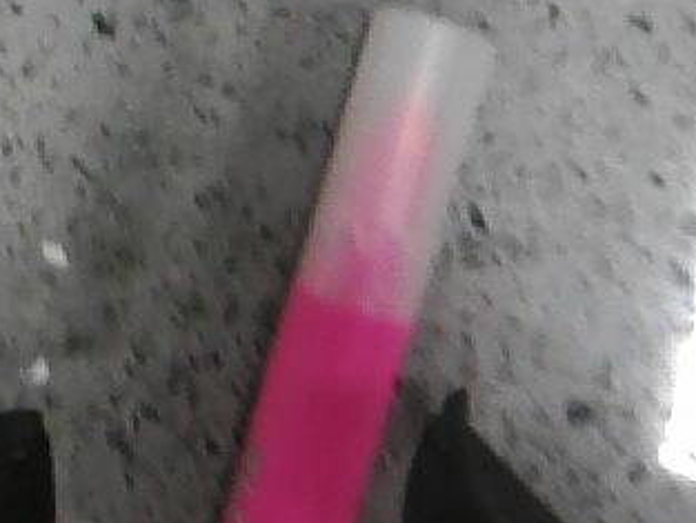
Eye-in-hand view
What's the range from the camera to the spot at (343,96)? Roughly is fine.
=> 15 cm
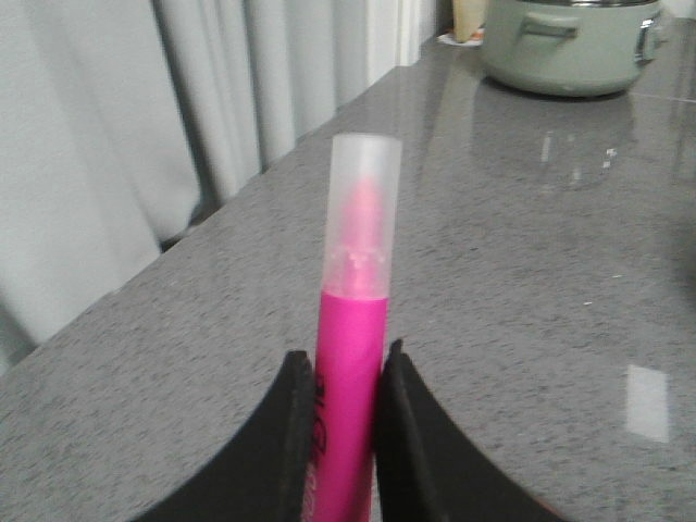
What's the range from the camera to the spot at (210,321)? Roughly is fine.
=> 42 cm
